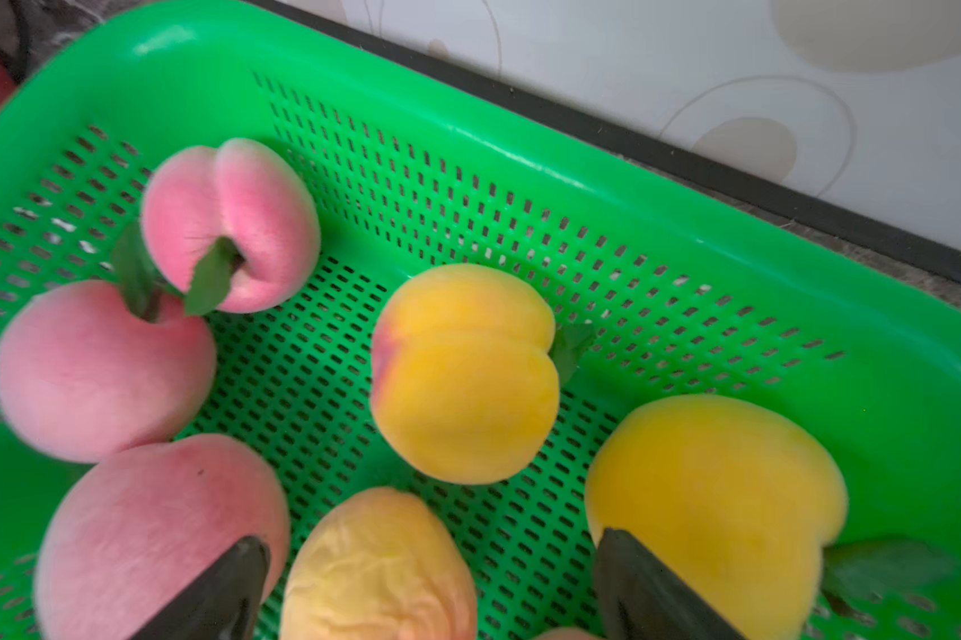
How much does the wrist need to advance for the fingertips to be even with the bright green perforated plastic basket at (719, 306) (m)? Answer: 0.057 meters.
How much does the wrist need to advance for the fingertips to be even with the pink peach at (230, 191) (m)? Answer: 0.104 meters.
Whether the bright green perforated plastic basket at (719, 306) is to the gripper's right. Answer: Yep.
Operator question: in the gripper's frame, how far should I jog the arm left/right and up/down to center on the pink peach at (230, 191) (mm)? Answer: 87 millimeters left, 67 millimeters up.
